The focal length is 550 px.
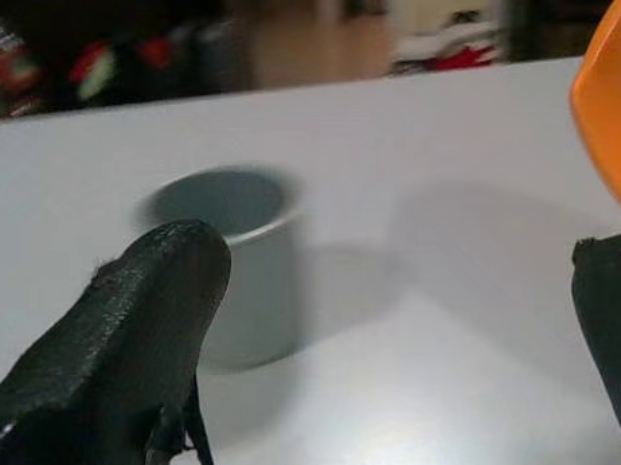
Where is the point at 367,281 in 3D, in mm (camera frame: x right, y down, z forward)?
(34, 29, 329)

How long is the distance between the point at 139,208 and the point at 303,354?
0.108 m

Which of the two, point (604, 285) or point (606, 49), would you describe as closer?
point (604, 285)

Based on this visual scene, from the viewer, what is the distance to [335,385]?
0.266 m

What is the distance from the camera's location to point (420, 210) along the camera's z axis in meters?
0.389

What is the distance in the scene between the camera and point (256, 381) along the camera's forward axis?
0.896ft

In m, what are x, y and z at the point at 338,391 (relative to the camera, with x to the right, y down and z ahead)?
(0.013, 0.075, 0.263)

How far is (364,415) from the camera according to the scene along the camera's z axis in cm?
25.1

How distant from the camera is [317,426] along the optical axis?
0.248 meters

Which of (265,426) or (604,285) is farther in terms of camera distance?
(265,426)

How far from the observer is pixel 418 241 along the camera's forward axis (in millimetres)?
357

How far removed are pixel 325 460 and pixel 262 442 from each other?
0.029 m

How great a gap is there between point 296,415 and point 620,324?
193mm

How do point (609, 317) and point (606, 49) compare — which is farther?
point (606, 49)

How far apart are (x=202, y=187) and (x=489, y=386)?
0.578ft

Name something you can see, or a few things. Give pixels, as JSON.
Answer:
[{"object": "mug", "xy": [237, 256]}]

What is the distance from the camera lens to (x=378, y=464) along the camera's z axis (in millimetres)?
230

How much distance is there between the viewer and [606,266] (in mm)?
85
